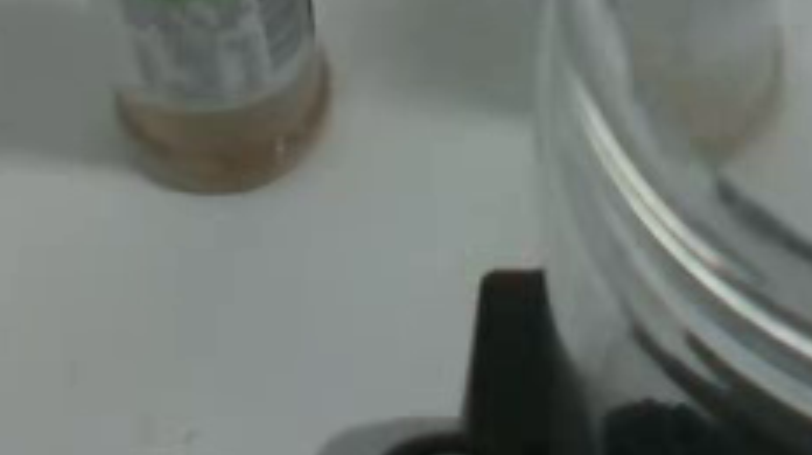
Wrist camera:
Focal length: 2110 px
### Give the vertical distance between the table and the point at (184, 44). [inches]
1.7 inches

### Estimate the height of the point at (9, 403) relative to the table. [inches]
0.0 inches

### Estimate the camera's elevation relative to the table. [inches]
12.3 inches

